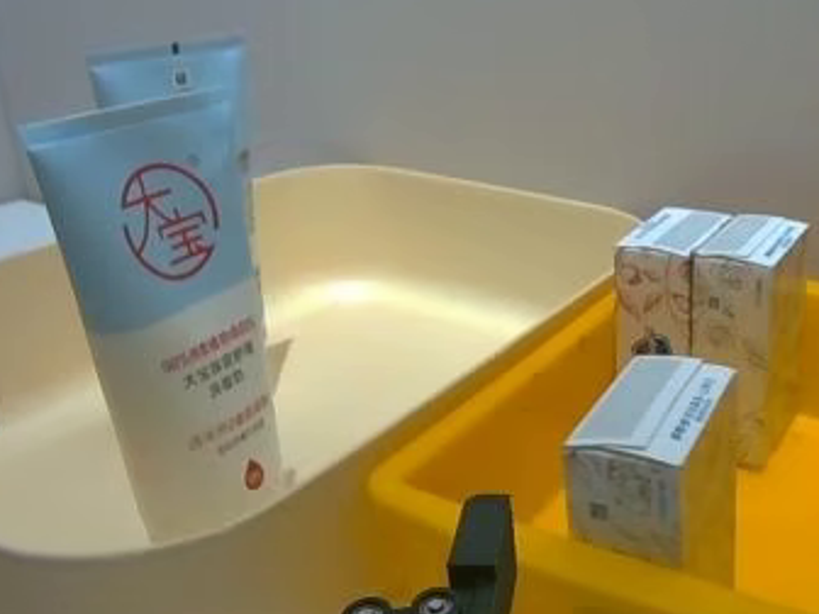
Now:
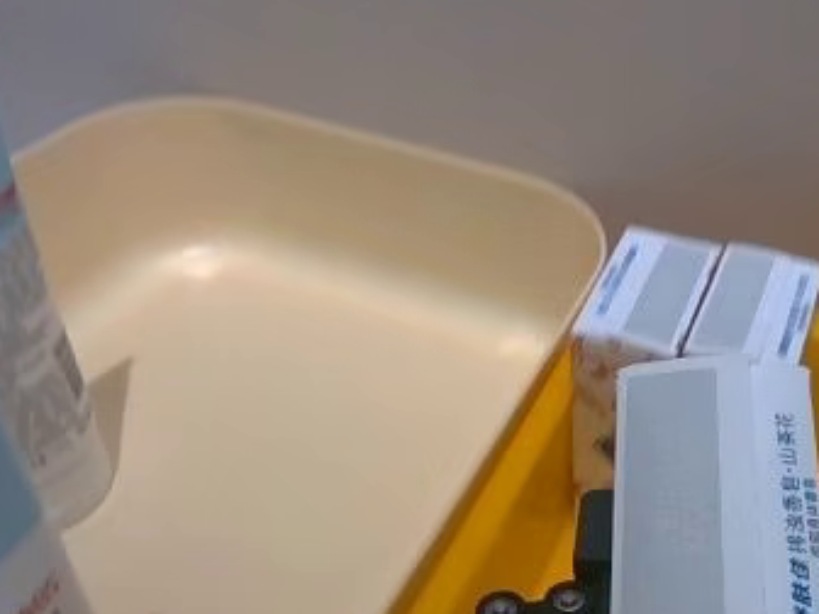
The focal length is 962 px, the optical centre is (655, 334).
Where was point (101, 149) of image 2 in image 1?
[293, 195]
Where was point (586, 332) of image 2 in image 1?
[626, 246]
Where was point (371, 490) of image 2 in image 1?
hidden
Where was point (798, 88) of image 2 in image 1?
[791, 112]
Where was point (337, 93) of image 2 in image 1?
[465, 153]
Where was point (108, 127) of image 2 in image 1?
[300, 180]
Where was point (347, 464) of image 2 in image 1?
hidden
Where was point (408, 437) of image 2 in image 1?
hidden
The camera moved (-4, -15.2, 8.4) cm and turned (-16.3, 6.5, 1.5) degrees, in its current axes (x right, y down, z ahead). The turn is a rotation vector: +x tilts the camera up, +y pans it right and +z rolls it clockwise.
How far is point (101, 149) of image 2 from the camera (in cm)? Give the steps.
Same point in image 1: (293, 195)
Lens distortion: small
Corrected for the turn = (293, 195) rotated by (16.3, -6.5, -1.5) degrees = (114, -109)
Shift in y = -109 - 149 = -258 px
Pixels from centre = -109 - 334 = -443 px
Depth = (focal length * move down - pixels from centre * move ahead) / shift = (962 * (-15.2) - (-443) * 8.4) / (-258) = (-14622.4 - (-3721.2)) / (-258) = -10901.2 / (-258) = 42.3 cm
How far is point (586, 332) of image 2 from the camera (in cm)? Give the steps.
Same point in image 1: (626, 246)
Lens distortion: small
Corrected for the turn = (626, 246) rotated by (16.3, -6.5, -1.5) degrees = (503, -46)
Shift in y = -46 - 332 = -378 px
Pixels from centre = -46 - 334 = -380 px
Depth = (focal length * move down - pixels from centre * move ahead) / shift = (962 * (-15.2) - (-380) * 8.4) / (-378) = (-14622.4 - (-3192)) / (-378) = -11430.4 / (-378) = 30.2 cm
